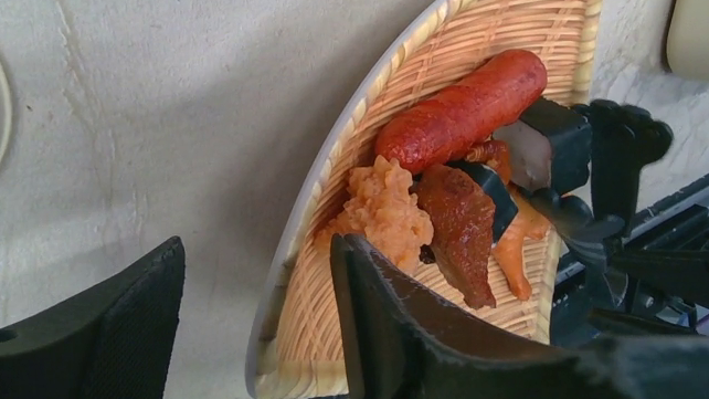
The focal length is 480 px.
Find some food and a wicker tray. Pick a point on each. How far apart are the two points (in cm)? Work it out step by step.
Food: pixel (432, 133), depth ≈ 18.6 cm
Wicker tray: pixel (527, 3), depth ≈ 20.6 cm
Difference across the image ≈ 7.5 cm
Depth difference = 20.6 - 18.6 = 2.0 cm
Straight-line distance = √(difference across the image² + depth difference²) = √(7.5² + 2.0²) = 7.8 cm
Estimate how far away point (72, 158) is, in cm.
15.6
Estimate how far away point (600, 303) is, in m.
0.39
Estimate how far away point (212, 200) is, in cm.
18.7
